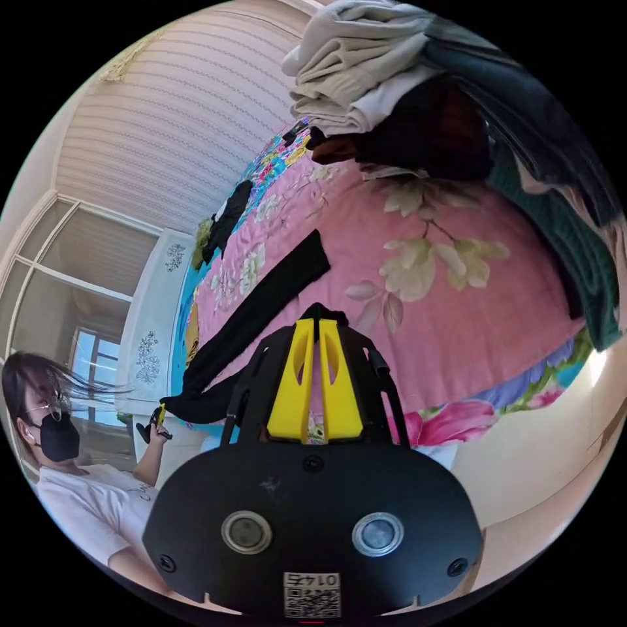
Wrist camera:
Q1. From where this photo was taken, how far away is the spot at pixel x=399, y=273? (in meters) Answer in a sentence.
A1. I'd say 0.23m.

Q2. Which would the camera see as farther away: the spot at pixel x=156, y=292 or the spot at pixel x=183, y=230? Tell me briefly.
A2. The spot at pixel x=183, y=230, I'd say.

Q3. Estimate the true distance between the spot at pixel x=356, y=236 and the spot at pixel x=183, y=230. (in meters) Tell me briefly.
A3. 2.47m

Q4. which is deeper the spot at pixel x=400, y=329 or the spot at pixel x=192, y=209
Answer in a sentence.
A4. The spot at pixel x=192, y=209 is the farther one.

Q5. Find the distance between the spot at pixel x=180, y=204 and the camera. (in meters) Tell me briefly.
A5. Depth: 1.47m.

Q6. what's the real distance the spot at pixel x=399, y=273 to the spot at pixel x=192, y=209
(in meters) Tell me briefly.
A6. Around 2.37m.

